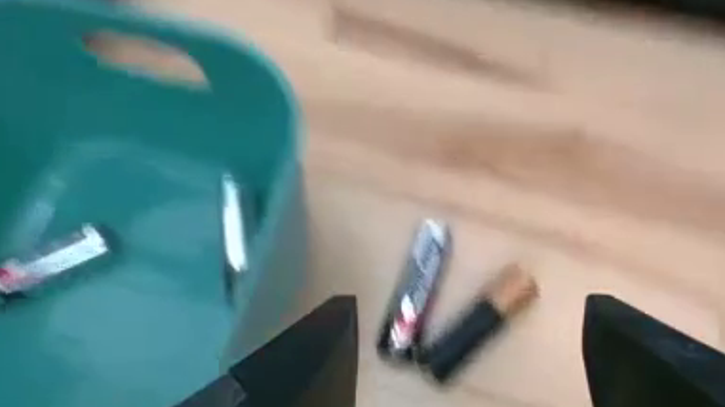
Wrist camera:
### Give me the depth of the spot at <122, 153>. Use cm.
25.8 cm

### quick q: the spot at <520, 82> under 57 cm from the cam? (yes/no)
yes

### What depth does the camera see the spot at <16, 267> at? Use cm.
23.9 cm

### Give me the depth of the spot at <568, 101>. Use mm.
248 mm

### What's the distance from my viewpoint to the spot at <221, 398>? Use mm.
70 mm

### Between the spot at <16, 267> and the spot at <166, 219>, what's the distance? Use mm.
56 mm

